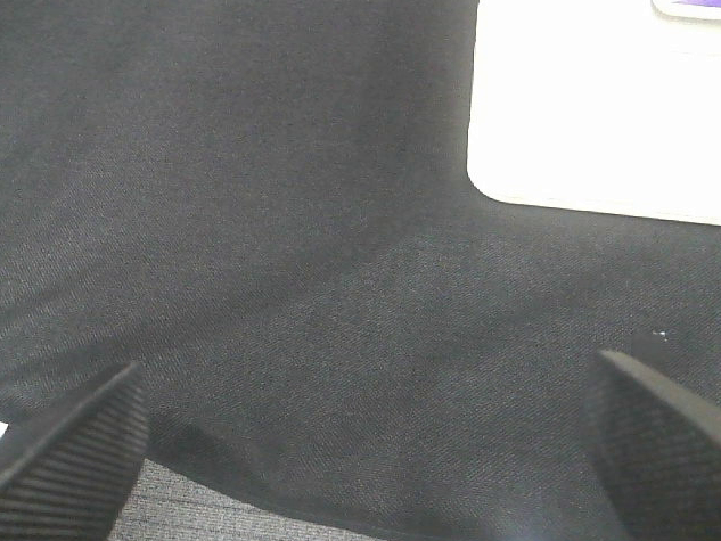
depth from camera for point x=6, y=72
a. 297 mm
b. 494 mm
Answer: b. 494 mm
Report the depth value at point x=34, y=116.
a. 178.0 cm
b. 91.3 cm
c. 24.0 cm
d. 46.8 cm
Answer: d. 46.8 cm
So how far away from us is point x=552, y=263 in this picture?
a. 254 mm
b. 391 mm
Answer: b. 391 mm
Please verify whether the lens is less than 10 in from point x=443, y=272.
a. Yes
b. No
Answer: b. No
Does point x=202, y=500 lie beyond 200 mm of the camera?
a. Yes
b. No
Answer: a. Yes
